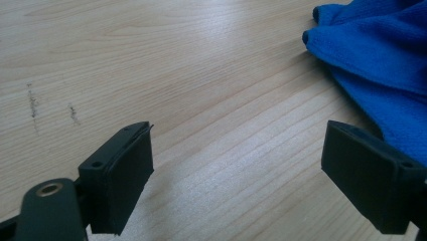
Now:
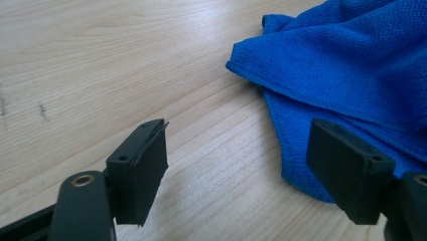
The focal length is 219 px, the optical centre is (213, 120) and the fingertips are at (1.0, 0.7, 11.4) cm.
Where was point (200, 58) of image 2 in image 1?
[235, 62]
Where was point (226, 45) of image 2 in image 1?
[260, 49]
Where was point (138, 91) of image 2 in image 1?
[171, 96]
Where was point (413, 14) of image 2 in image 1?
out of view
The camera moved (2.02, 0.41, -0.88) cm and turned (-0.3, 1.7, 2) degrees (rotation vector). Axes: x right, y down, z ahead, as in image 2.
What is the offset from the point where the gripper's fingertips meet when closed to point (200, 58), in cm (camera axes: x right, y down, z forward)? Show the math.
In image 1: (235, 62)
Lens distortion: small
Corrected for the turn = (235, 62) rotated by (0.3, -1.7, -2) degrees = (226, 60)
Shift in x = 226 - 200 = 26 px
Pixels from centre = 226 - 213 = 13 px
Depth = (focal length * move right - pixels from centre * move ahead) / shift = (219 * 2.02 - 13 * (-0.88)) / 26 = (442.38 - (-11.44)) / 26 = 453.82 / 26 = 17.5 cm
Right of the camera = (x - centre x) * depth / focal length = (200 - 213) * 17.5 / 219 = -1.0 cm
Down from the camera = (y - centre y) * depth / focal length = (58 - 120) * 17.5 / 219 = -5.0 cm
Offset = (right, down, depth) - fingertips = (-1.0, -5.0, 17.5) - (1.0, 0.7, 11.4) = (-2.0, -5.7, 6.1) cm
Between the fingers? no
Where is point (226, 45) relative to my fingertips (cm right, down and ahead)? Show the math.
In image 1: (260, 49)
Lens distortion: small
Corrected for the turn = (260, 49) rotated by (0.3, -1.7, -2) degrees = (251, 47)
Shift in x = 251 - 226 = 25 px
Pixels from centre = 251 - 213 = 38 px
Depth = (focal length * move right - pixels from centre * move ahead) / shift = (219 * 2.02 - 38 * (-0.88)) / 25 = (442.38 - (-33.44)) / 25 = 475.82 / 25 = 19.0 cm
Right of the camera = (x - centre x) * depth / focal length = (226 - 213) * 19.0 / 219 = 1.1 cm
Down from the camera = (y - centre y) * depth / focal length = (45 - 120) * 19.0 / 219 = -6.5 cm
Offset = (right, down, depth) - fingertips = (1.1, -6.5, 19.0) - (1.0, 0.7, 11.4) = (0.1, -7.2, 7.6) cm
Between the fingers? no
